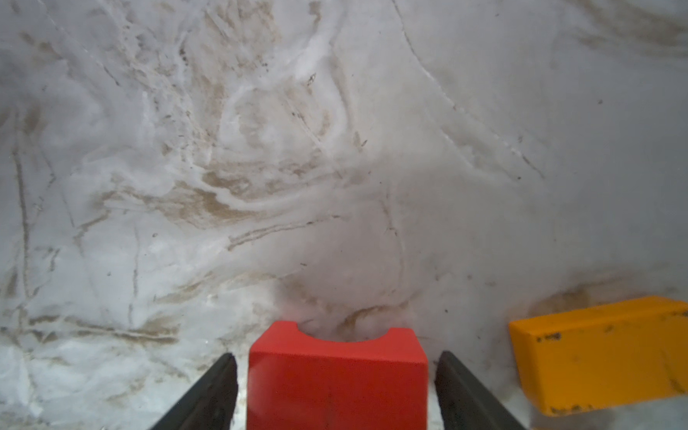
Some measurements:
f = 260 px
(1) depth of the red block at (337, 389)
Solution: 8.2 centimetres.
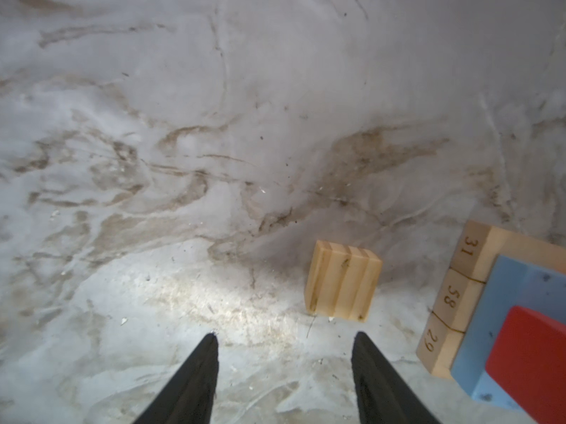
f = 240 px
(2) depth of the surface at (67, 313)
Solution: 12.5 centimetres.
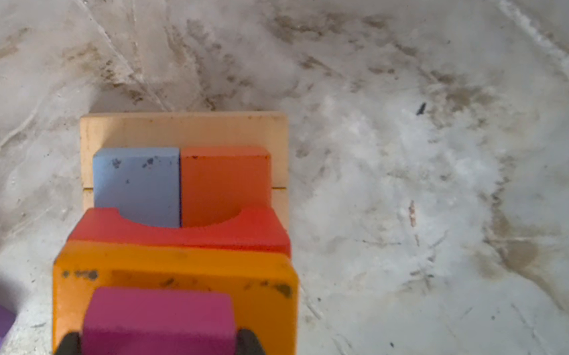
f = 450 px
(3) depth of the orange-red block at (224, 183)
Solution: 14.9 centimetres.
